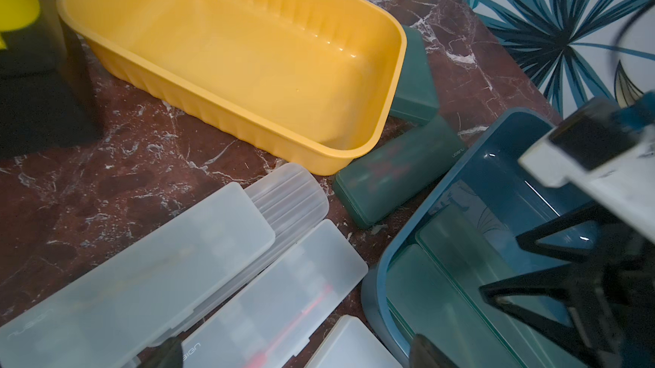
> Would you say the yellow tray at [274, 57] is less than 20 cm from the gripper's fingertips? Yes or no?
no
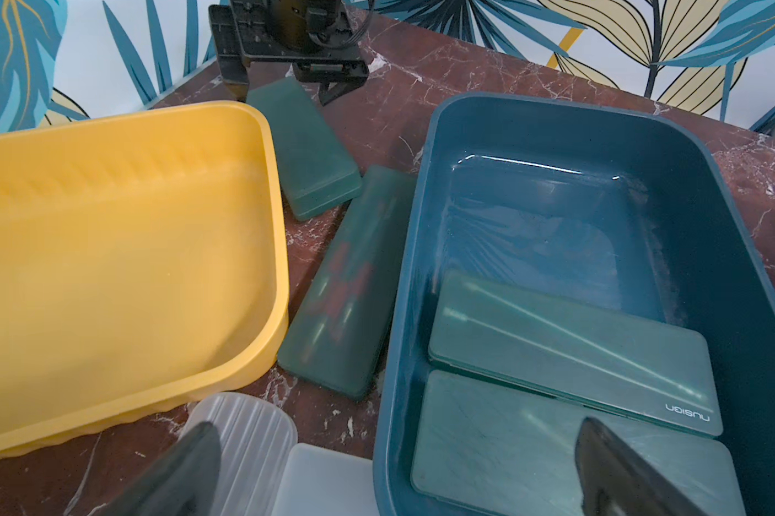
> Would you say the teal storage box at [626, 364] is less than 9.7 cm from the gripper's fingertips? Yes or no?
no
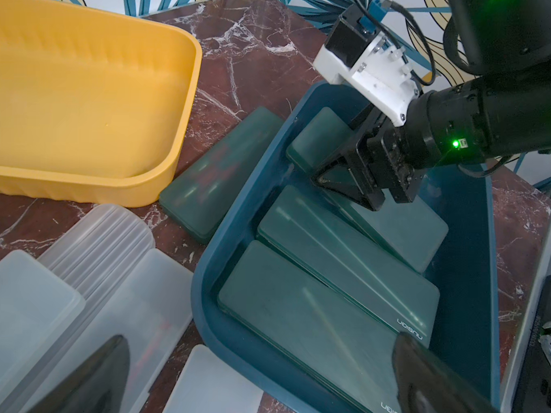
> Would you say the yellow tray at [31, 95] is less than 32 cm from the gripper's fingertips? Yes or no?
no
